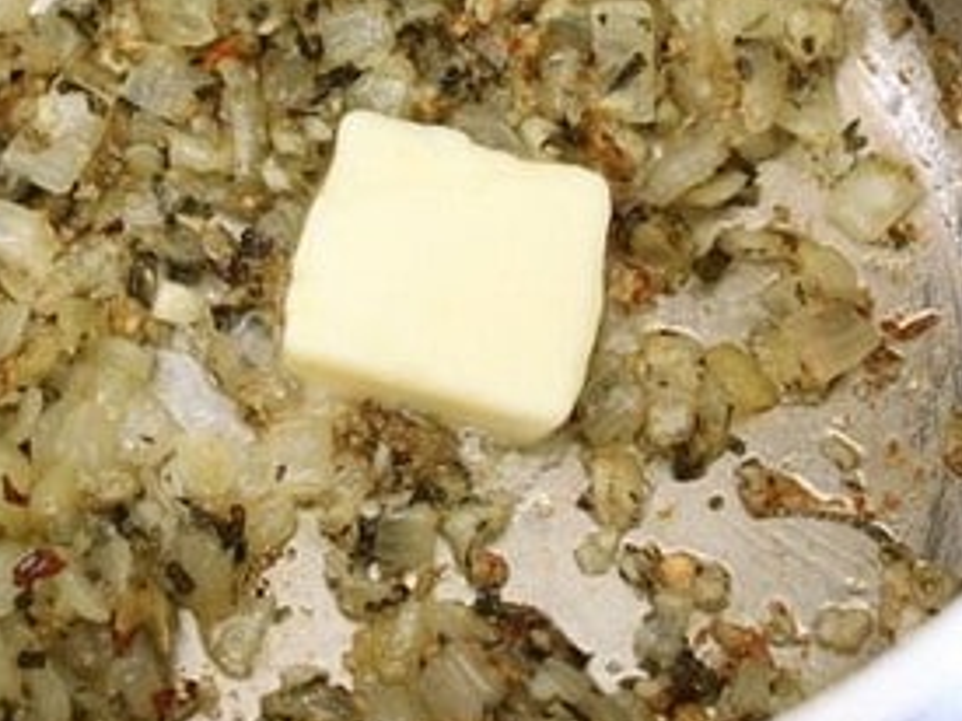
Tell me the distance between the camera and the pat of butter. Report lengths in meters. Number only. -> 0.418
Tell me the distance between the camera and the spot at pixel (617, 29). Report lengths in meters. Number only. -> 0.440
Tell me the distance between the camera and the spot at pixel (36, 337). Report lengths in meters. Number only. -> 0.425
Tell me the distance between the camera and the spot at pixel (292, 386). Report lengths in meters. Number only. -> 0.425
